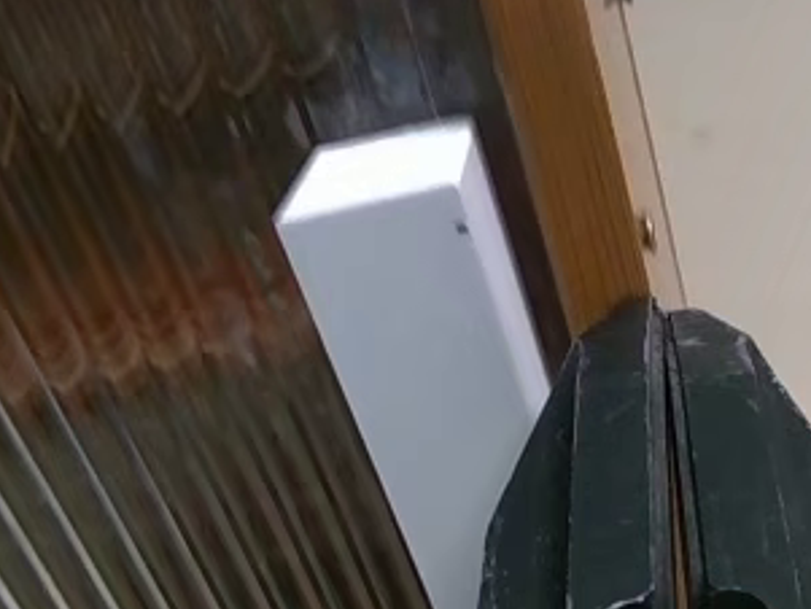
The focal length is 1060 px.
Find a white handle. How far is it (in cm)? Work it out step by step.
Pixel: (410, 330)
Opposite edges: (349, 401), (540, 343)
Size in the image = sqrt((540 - 349)^2 + (401 - 343)^2) = 200 px
Real size ≈ 2.0 cm
Depth = focal length * real size / size in the image = 1060 * 2.0 / 200 = 10.6 cm
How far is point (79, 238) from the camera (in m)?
0.123
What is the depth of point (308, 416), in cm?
12.8
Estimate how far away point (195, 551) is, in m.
0.143
